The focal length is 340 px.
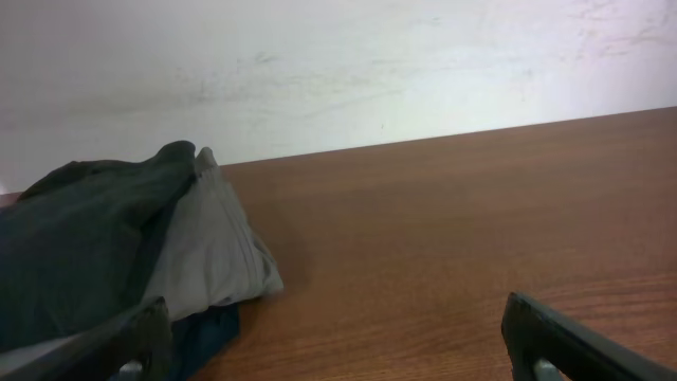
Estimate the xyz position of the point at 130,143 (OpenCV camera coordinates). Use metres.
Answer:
(-0.355, -0.081, 0.579)

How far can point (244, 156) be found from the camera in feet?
2.007

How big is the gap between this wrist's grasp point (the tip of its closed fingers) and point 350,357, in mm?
199

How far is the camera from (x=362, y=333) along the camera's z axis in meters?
0.287

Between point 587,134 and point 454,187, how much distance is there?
0.993ft

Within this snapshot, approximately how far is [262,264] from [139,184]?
0.127 meters

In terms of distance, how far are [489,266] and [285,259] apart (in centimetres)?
21.2

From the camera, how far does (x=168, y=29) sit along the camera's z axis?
507 millimetres

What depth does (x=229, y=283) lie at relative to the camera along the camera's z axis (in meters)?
0.269

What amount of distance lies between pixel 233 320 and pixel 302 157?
0.368 metres

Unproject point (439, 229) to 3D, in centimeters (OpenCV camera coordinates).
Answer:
(11.6, 4.4, 40.0)

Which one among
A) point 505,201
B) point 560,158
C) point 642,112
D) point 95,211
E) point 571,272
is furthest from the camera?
point 642,112

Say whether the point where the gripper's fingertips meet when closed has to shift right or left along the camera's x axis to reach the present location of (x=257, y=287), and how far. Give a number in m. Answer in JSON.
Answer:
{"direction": "left", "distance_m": 0.067}

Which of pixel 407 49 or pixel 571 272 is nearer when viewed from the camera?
pixel 571 272

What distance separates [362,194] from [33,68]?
528 millimetres

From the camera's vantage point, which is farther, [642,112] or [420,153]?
[642,112]

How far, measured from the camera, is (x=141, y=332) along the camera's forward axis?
0.081m

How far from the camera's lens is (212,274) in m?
0.266

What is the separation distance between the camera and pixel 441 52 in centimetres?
56.4

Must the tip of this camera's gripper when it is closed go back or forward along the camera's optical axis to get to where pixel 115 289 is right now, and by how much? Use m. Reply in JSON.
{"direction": "forward", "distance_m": 0.116}

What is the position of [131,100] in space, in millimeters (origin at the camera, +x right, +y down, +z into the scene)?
(-334, -146, 546)

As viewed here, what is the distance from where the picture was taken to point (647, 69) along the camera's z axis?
0.616m

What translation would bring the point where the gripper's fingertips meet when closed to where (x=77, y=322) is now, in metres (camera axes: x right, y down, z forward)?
(-0.155, 0.044, 0.107)

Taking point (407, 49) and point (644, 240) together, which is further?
point (407, 49)

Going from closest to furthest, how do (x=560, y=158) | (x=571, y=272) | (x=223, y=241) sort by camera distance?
(x=223, y=241), (x=571, y=272), (x=560, y=158)

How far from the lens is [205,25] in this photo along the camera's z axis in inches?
20.08

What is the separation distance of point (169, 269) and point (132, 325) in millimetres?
202
